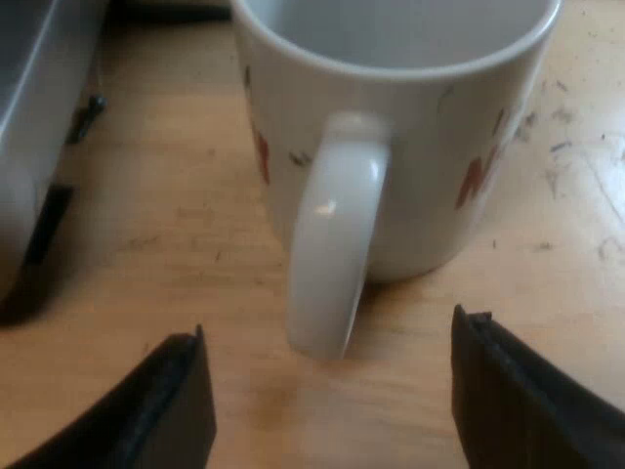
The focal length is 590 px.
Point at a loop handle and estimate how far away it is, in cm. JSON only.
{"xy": [332, 244], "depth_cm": 12.7}
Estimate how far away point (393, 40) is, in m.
0.209
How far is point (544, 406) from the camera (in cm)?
8.2
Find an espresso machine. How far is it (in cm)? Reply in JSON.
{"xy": [29, 147], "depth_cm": 19.1}
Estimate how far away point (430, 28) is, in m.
0.200
